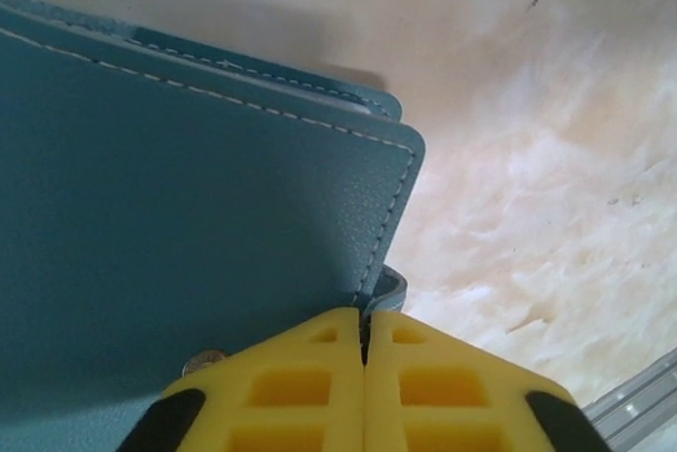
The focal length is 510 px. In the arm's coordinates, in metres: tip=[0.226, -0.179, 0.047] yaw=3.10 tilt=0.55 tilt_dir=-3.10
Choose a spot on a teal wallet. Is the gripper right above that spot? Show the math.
Teal wallet: at (170, 197)
Spot straight below the gripper: (287, 242)
Gap right in the image ~ -0.028 m
Gap up in the image ~ 0.032 m
Image right, in the arm's axes = (cos(yaw), sin(yaw)) = (cos(3.10), sin(3.10)) = (-0.999, 0.042)
Image up, in the arm's axes = (-sin(yaw), cos(yaw)) = (-0.042, -0.999)
Move = gap right * image right + gap up * image up = -0.028 * (-0.999, 0.042) + 0.032 * (-0.042, -0.999) = (0.027, -0.033) m
New position = tip + move = (0.226, -0.179) + (0.027, -0.033) = (0.253, -0.212) m
Distance to move = sqrt(0.027**2 + (-0.033)**2) = 0.043 m
Lined up (within 0.02 m)? 0.043 >= 0.02, so no
